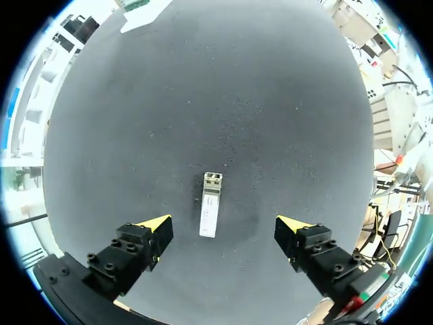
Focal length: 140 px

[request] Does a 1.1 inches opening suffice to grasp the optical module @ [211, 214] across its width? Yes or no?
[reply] yes
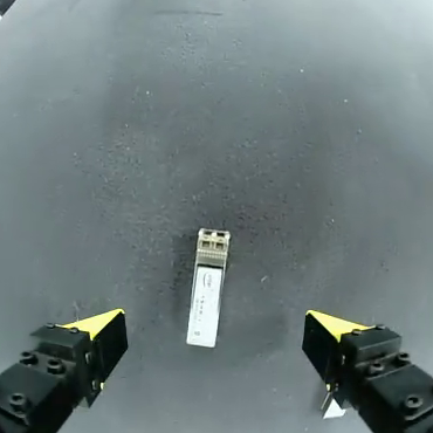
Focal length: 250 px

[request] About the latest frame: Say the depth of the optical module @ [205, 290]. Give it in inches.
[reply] 4.3 inches
